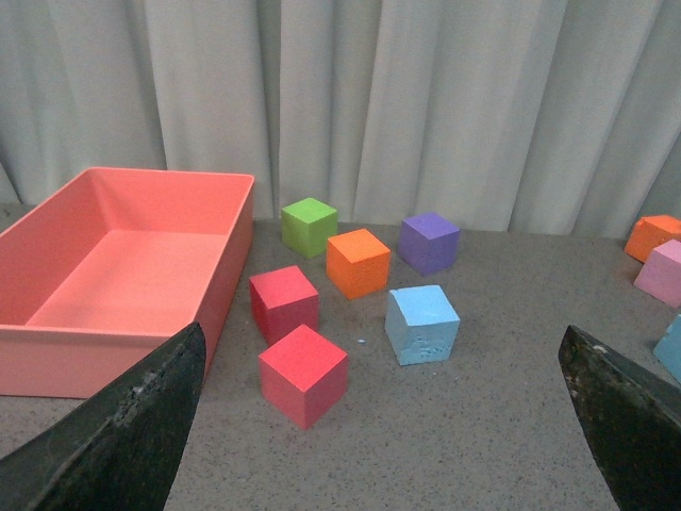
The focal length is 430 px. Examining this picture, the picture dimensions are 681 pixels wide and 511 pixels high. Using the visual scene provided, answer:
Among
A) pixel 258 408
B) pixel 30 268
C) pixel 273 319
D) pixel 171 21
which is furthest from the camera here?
pixel 171 21

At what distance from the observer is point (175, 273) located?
22.73 inches

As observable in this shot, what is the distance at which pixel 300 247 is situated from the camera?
62.7cm

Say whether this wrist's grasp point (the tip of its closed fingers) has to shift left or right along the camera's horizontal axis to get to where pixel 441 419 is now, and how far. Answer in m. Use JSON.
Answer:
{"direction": "right", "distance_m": 0.087}

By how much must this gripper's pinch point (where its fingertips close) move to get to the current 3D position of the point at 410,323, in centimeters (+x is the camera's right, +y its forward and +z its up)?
(6.1, 33.1, -4.4)

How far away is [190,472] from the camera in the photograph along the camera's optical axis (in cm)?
35.2

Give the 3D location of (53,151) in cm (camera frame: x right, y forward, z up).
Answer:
(-45.8, 67.3, 17.6)

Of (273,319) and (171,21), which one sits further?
(171,21)

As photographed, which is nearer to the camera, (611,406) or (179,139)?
(611,406)

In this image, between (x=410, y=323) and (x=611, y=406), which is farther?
(x=410, y=323)

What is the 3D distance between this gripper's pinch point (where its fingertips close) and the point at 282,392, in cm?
30.6

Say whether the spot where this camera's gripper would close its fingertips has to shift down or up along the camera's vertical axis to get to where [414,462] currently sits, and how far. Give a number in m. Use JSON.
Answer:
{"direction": "down", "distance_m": 0.158}

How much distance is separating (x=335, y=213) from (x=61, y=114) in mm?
451

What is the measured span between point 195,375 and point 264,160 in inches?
24.07

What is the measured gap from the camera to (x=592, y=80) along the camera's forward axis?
0.589 m

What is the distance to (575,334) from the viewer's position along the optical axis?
0.095 meters

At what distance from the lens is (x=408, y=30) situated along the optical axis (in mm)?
551

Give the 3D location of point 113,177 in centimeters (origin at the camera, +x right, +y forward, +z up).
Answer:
(-32.9, 61.2, 12.3)

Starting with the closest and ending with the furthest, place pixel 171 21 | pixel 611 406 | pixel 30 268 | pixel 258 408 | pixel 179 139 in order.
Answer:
pixel 611 406, pixel 258 408, pixel 30 268, pixel 171 21, pixel 179 139

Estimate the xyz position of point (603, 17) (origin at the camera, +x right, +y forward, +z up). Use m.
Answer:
(0.346, 0.551, 0.320)

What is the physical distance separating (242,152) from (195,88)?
0.110 meters

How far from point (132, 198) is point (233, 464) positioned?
0.439 meters

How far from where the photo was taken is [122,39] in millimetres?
580

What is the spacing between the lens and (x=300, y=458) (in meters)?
0.368

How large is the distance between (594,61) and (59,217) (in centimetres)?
74.3

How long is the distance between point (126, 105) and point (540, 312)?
0.655 metres

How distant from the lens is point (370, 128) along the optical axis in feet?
2.049
